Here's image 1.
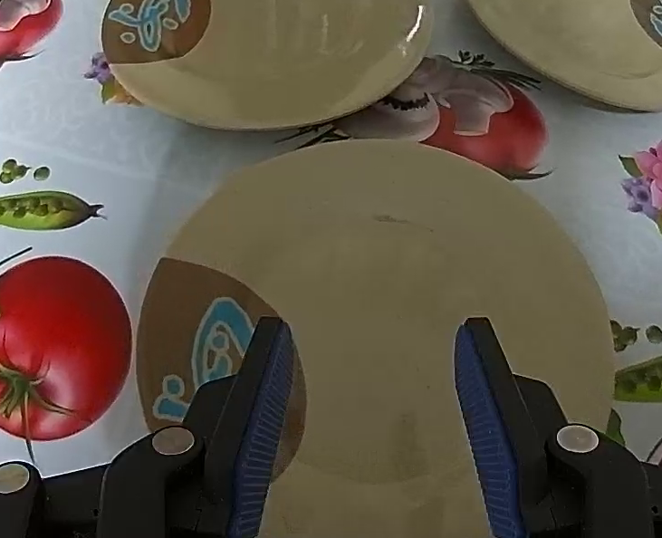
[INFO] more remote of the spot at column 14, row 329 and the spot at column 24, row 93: the spot at column 24, row 93
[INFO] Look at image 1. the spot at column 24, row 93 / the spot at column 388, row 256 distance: 18.1 centimetres
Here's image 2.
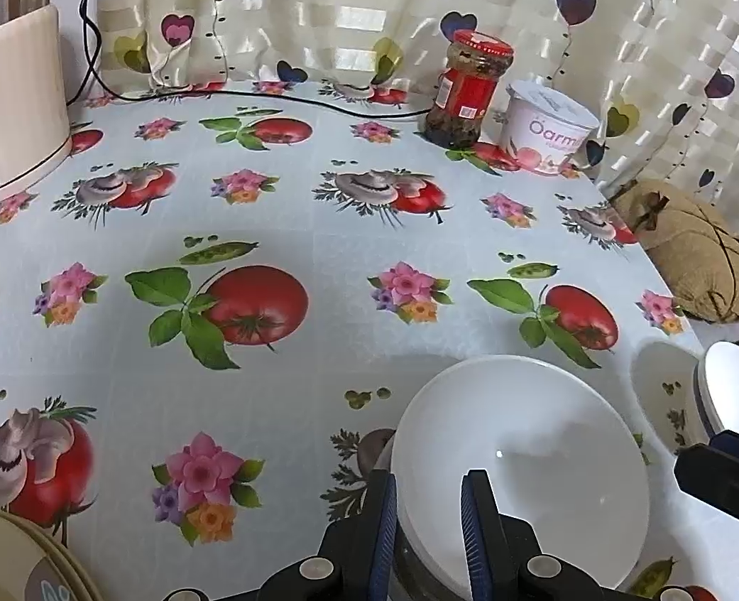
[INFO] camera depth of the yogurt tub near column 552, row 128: 42.9 centimetres
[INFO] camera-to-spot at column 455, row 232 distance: 35.8 centimetres
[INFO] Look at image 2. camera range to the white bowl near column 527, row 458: 16.5 centimetres
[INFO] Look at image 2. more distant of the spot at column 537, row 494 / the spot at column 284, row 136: the spot at column 284, row 136
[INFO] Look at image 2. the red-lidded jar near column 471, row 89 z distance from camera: 41.6 centimetres
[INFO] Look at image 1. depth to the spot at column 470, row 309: 18.0 centimetres
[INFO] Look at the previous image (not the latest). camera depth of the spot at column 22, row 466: 7.5 centimetres
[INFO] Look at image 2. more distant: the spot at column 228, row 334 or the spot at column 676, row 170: the spot at column 676, row 170
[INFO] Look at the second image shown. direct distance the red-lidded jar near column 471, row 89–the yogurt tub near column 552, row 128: 10.0 centimetres
